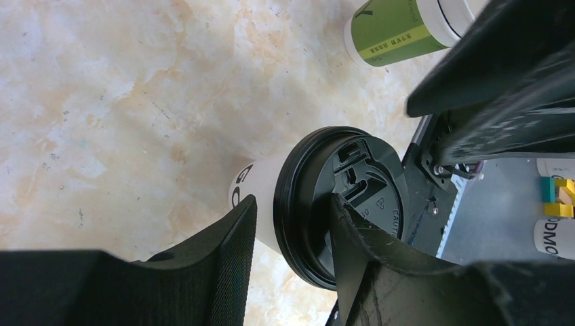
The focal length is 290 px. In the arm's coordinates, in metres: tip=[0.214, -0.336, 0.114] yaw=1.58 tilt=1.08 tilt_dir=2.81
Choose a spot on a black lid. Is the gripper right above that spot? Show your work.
Black lid: pixel (342, 162)
Spot straight below the gripper: (292, 201)
Offset right in the image ≈ 0.018 m
Offset up in the image ≈ 0.019 m
Image right, in the arm's axes = (cos(yaw), sin(yaw)) = (cos(1.58), sin(1.58)) = (-0.009, 1.000)
Image up, in the arm's axes = (-sin(yaw), cos(yaw)) = (-1.000, -0.009)
Move = offset right × image right + offset up × image up = 0.018 × (-0.009, 1.000) + 0.019 × (-1.000, -0.009) = (-0.019, 0.018) m
New position = tip + move = (0.214, -0.336) + (-0.019, 0.018) = (0.195, -0.318) m
Length of the move = √((-0.019)² + 0.018²) = 0.026 m
Lined up (within 0.02 m)? 0.026 ≥ 0.02, so no
